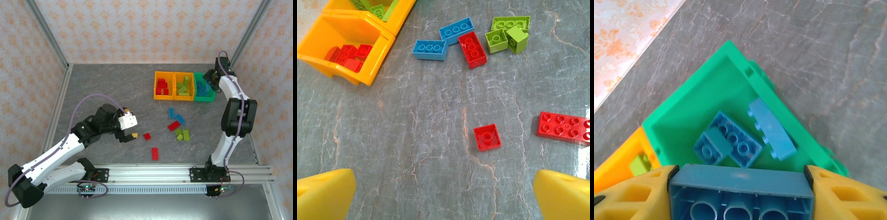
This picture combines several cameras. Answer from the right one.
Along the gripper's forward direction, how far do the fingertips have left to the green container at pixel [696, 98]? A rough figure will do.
Approx. 9 centimetres
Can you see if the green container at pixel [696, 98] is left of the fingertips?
Yes
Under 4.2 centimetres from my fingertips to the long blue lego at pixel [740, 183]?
Yes
